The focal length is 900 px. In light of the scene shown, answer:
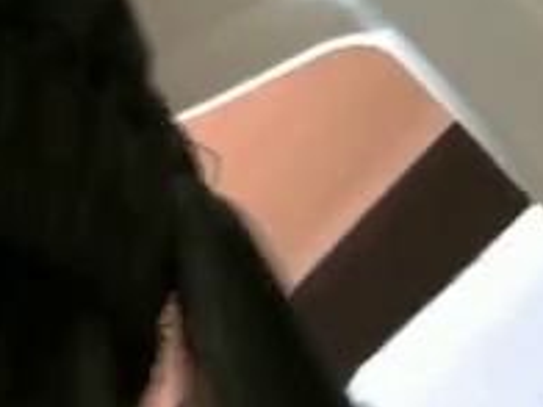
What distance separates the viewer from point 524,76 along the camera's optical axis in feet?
0.67

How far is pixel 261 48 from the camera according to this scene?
0.691 feet

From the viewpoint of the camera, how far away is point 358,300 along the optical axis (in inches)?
26.19

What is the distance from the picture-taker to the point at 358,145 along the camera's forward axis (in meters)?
0.63

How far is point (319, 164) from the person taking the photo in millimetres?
627

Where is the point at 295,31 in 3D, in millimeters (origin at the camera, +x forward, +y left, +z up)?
(213, -4, 39)

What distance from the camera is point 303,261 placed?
26.41 inches

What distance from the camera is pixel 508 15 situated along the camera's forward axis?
21.0 centimetres

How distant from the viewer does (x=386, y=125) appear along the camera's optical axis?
24.81 inches

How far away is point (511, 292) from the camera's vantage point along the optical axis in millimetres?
598

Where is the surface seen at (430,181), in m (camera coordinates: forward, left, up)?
(0.667, -0.105, 0.015)

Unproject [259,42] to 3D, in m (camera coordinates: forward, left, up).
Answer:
(0.211, 0.004, 0.036)
